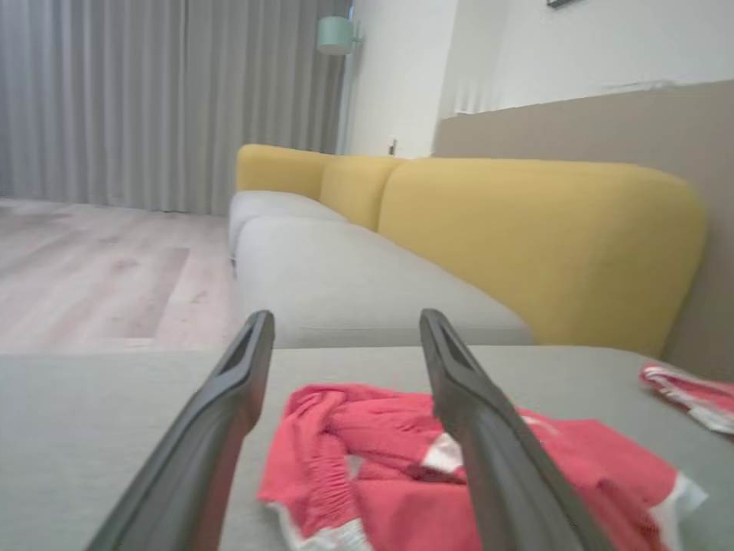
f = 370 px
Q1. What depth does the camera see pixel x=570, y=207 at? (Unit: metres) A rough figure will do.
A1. Around 0.79 m

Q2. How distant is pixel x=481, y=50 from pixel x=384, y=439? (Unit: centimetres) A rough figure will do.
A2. Around 208 cm

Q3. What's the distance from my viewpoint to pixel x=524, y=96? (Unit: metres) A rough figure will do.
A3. Around 1.69 m

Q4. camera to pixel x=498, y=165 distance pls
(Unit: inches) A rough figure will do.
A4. Around 43 in

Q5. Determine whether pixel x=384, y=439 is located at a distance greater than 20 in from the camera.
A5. Nope

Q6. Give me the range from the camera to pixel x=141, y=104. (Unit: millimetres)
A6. Around 2988 mm

